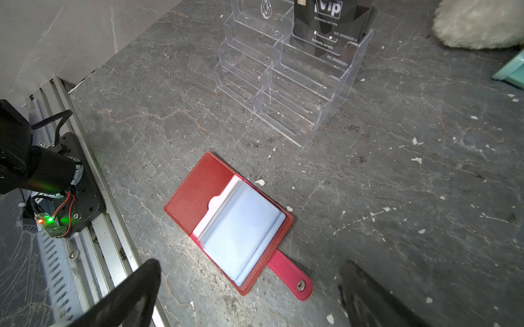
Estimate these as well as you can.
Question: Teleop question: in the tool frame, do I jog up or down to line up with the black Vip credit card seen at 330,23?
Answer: up

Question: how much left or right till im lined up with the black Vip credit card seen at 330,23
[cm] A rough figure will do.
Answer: 9 centimeters right

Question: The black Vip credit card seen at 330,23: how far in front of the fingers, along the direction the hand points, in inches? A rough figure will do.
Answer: 7 inches

